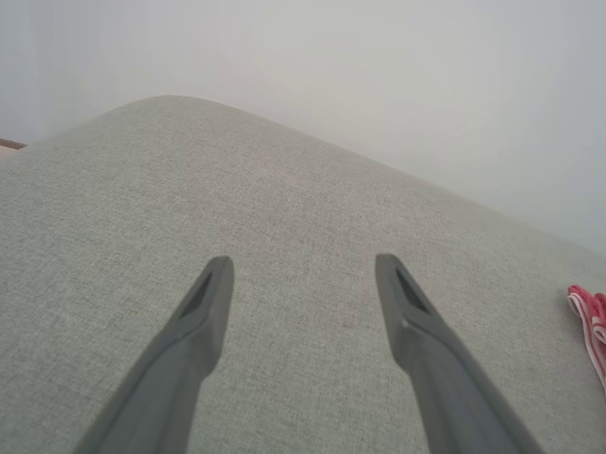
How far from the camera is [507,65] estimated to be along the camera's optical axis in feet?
1.710

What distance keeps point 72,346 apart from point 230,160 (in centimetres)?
20.6

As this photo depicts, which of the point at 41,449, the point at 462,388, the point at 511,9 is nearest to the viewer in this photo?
the point at 462,388

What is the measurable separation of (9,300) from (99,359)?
0.066 m

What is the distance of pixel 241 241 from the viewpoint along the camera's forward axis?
263 millimetres

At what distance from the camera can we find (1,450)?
0.154 m

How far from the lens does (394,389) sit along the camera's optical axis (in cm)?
20.9

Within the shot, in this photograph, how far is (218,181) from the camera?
31.2 centimetres

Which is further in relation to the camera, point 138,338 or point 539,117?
point 539,117

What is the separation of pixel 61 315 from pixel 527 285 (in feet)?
1.089

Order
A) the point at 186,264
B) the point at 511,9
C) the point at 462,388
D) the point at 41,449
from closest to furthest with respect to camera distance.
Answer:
the point at 462,388 → the point at 41,449 → the point at 186,264 → the point at 511,9

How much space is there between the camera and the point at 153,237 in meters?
0.251

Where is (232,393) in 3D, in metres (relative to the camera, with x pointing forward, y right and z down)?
(0.192, -0.037, 0.087)

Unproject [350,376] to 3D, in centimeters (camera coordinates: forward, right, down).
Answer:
(20.9, 2.8, 8.5)

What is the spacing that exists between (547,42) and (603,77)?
103mm

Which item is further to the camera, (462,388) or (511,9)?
(511,9)

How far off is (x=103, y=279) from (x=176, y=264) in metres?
0.043

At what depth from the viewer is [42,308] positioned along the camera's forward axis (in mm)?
201

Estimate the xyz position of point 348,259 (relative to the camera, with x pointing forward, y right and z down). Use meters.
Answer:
(0.272, 0.034, 0.024)

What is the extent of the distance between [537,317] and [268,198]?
0.230 m

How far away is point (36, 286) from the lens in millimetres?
209

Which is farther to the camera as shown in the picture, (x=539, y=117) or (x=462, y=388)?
(x=539, y=117)

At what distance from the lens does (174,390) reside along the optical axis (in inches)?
2.65
